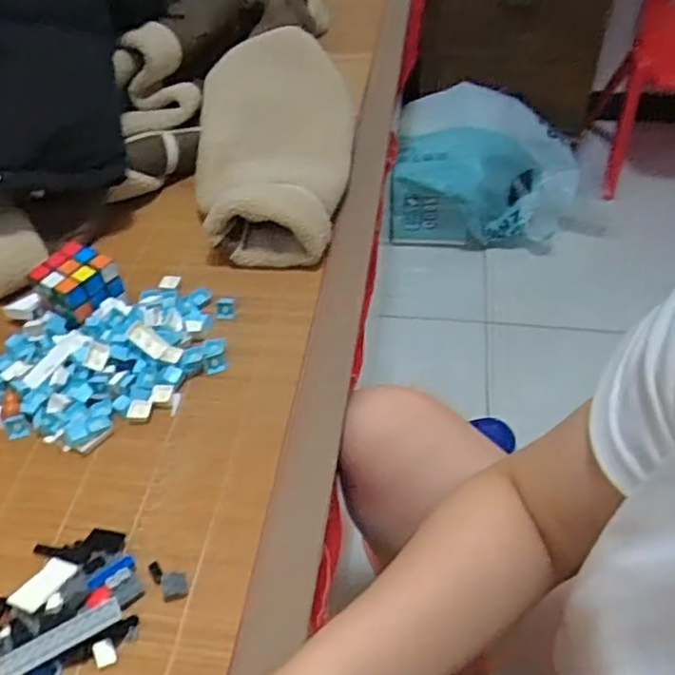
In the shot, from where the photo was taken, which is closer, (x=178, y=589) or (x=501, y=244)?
(x=178, y=589)

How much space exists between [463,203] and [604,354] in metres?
0.426

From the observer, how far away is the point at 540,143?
152.6 cm

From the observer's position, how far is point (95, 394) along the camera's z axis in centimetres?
58.9

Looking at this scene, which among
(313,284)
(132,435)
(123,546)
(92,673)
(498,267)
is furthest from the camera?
(498,267)

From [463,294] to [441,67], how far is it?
50.5cm

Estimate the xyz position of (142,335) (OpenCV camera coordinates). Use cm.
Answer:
(-17.9, -0.2, 60.5)

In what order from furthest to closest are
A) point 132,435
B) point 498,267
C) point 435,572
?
point 498,267
point 132,435
point 435,572

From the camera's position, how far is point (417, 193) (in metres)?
1.384

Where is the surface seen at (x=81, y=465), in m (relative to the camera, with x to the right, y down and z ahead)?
(-0.213, 0.106, 0.547)

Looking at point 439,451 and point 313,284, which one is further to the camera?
point 313,284

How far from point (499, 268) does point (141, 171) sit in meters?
0.882

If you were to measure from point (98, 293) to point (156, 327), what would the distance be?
0.072m

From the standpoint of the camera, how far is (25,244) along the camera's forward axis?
2.320ft

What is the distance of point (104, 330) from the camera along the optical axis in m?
0.637

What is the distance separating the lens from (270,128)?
0.836 metres

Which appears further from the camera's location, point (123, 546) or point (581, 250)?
point (581, 250)

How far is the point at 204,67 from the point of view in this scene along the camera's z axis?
0.887 meters

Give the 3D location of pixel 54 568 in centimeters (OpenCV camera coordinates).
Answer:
(-20.3, 16.6, 47.4)

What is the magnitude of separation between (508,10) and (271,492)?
4.252ft

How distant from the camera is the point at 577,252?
1472 mm

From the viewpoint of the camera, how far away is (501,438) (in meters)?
1.098

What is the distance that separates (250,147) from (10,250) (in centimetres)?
29.8
